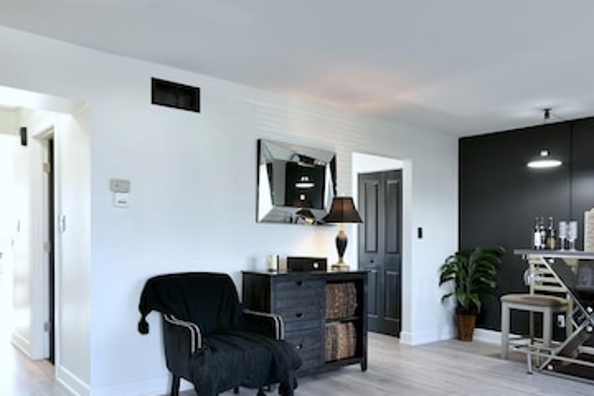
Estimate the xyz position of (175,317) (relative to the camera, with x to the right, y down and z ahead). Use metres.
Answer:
(-0.87, 0.86, 3.46)

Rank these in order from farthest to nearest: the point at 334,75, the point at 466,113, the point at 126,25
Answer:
the point at 466,113 → the point at 334,75 → the point at 126,25

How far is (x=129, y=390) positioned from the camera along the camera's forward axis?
3481 millimetres

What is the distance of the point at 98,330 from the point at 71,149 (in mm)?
1430

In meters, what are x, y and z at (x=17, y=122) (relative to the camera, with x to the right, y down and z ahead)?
(-2.88, -0.76, 5.09)

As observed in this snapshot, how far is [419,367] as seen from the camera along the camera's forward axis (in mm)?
4689

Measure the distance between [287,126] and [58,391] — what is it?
2.98 m

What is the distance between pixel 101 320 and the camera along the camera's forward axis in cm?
342

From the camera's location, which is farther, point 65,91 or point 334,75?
point 334,75

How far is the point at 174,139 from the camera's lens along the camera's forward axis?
392cm

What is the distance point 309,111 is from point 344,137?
0.52 m

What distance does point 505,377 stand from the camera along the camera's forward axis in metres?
4.39

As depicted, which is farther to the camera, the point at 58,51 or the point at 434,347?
the point at 434,347

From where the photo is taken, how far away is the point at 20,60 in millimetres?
3238

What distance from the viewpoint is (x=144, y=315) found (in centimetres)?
349

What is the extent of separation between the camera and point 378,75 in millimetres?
4139

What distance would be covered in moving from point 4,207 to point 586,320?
890 centimetres

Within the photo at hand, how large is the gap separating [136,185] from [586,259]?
3.67m

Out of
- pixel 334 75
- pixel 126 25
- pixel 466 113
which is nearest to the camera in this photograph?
pixel 126 25

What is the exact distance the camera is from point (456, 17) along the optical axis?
313 cm

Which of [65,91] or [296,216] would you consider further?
[296,216]

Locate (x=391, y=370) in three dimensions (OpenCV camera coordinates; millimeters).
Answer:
(878, 1608, 4555)

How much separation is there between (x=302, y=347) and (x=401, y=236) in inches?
95.2
